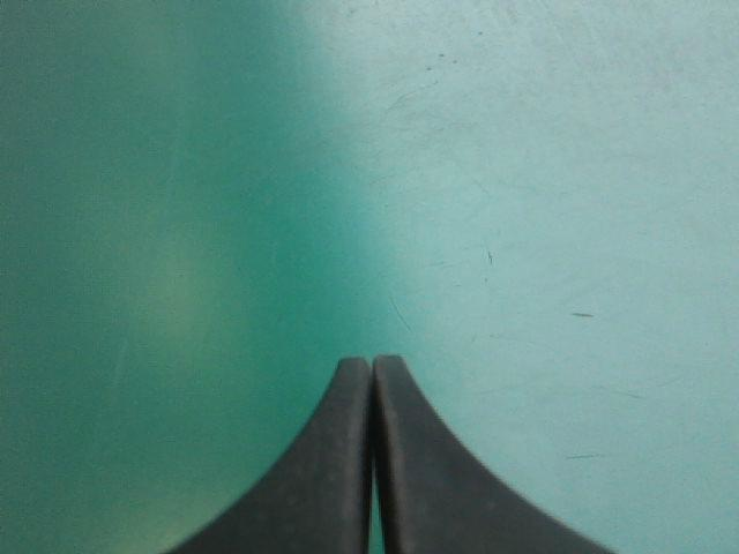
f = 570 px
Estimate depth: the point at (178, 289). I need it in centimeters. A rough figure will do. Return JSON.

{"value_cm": 29}

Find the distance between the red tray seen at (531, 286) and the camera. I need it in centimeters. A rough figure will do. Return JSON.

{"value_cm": null}

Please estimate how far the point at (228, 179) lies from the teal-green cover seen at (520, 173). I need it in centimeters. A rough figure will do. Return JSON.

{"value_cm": 16}

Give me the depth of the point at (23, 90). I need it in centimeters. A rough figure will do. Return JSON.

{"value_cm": 37}

